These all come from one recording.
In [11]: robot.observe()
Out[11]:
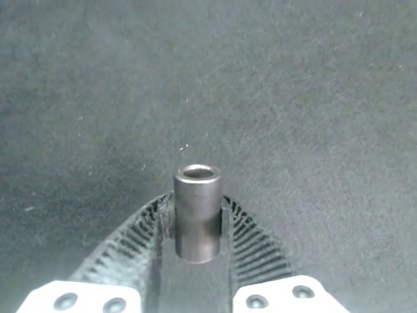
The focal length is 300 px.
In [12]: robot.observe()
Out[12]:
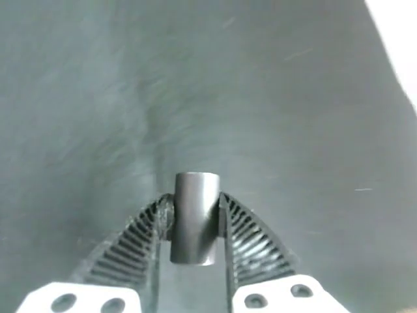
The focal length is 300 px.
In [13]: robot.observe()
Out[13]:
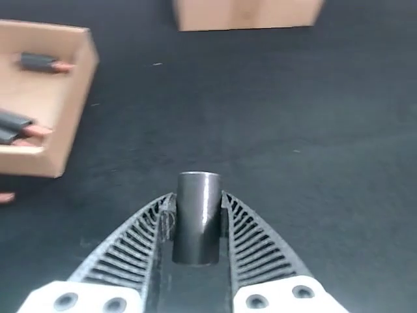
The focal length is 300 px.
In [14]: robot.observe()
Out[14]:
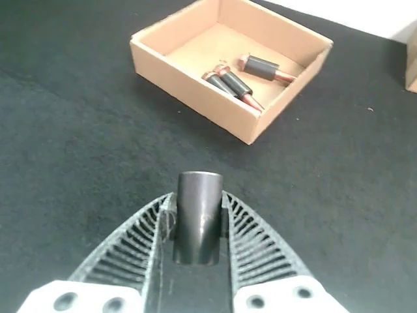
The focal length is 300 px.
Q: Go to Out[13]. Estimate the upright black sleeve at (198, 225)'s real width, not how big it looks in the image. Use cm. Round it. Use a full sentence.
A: Width-wise, the upright black sleeve at (198, 225) comes in at 2 cm.
